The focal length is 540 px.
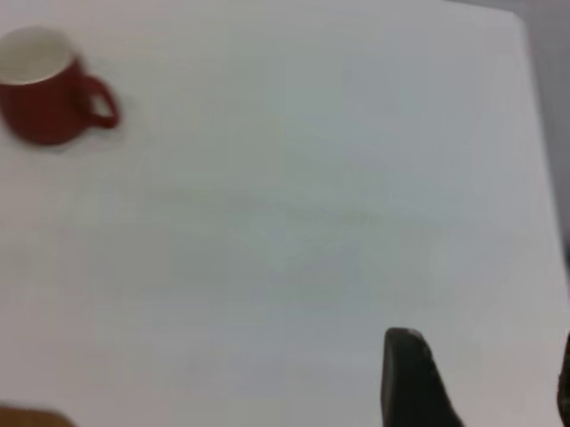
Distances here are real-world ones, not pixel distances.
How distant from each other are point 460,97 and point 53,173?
451 mm

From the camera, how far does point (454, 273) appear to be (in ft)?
1.685

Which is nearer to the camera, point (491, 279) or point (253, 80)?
point (491, 279)

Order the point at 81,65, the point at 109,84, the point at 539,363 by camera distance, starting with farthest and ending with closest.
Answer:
the point at 109,84, the point at 81,65, the point at 539,363

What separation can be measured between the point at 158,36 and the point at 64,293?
1.092ft

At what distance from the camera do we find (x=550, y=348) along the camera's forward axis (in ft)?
1.583

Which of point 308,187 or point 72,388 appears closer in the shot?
point 72,388

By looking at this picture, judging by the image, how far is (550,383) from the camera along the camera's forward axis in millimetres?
466

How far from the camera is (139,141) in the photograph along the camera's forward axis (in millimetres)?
565

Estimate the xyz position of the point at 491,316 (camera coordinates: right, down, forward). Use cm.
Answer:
(19.1, 8.9, 49.4)

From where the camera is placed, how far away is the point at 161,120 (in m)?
0.582

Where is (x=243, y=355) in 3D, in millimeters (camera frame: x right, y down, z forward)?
(-31, 117, 459)

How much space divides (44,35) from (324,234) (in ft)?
1.074

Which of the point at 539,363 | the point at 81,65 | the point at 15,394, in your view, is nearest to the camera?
the point at 15,394

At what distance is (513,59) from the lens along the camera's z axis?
0.671 metres

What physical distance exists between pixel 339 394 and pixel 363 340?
0.052 meters

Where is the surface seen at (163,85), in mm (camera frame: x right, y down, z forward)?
(-130, -148, 607)

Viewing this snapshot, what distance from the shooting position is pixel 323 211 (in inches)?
21.21

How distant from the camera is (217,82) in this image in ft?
2.022

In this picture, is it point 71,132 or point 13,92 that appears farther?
point 71,132

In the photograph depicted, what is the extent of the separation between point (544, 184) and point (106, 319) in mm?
457

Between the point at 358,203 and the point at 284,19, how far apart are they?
27.8cm

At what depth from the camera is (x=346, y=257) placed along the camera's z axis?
1.688 feet
